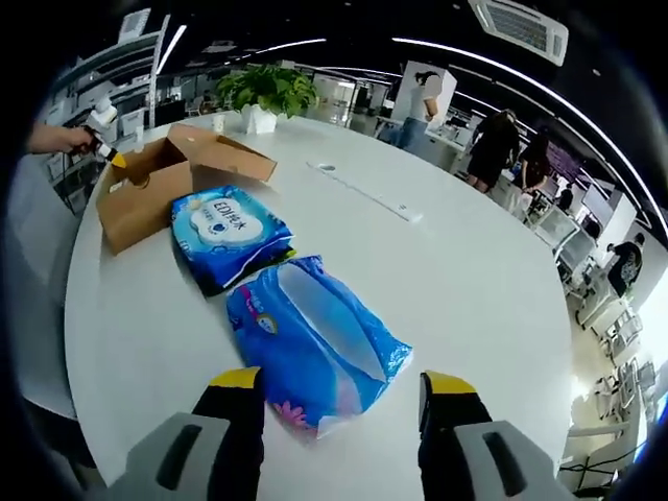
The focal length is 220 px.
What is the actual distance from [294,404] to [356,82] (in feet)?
22.877

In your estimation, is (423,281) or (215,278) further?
(423,281)

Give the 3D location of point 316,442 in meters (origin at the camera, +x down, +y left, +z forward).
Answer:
(0.130, 0.019, 0.128)

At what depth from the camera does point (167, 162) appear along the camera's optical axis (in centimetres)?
33.6

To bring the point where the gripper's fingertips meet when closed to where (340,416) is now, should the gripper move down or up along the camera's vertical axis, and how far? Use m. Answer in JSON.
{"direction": "down", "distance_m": 0.038}

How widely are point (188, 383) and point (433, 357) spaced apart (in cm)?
23.2

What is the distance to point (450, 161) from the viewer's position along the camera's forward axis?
2734mm

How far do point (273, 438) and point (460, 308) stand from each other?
0.844ft

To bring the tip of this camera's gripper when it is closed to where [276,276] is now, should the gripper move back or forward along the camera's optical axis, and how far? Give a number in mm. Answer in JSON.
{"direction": "forward", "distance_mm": 34}

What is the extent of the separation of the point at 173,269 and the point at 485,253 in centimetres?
52.5

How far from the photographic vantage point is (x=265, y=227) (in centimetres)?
23.7

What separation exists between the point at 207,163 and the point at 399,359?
1.106 ft

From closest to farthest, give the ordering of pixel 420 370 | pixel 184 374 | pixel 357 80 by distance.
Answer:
1. pixel 184 374
2. pixel 420 370
3. pixel 357 80

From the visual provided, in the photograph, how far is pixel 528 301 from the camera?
12.03 inches

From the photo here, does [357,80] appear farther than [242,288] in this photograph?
Yes

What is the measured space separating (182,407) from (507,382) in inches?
13.26

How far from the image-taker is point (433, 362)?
0.643 feet

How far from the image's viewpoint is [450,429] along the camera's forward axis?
54 millimetres

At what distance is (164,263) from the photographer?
20.9 cm

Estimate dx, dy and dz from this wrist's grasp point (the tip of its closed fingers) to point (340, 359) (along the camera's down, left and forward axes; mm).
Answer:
(1, 12, 1)

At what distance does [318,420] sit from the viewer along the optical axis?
11.5 cm

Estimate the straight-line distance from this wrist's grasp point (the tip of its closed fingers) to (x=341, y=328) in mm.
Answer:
24

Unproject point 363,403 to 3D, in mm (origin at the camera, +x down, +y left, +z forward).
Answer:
(83, -13, 118)

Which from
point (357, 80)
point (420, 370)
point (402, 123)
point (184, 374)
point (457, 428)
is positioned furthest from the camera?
point (357, 80)

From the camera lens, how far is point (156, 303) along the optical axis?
17.1cm

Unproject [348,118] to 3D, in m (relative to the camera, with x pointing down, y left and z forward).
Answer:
(-4.356, -0.175, 5.298)

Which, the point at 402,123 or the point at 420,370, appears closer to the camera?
the point at 420,370
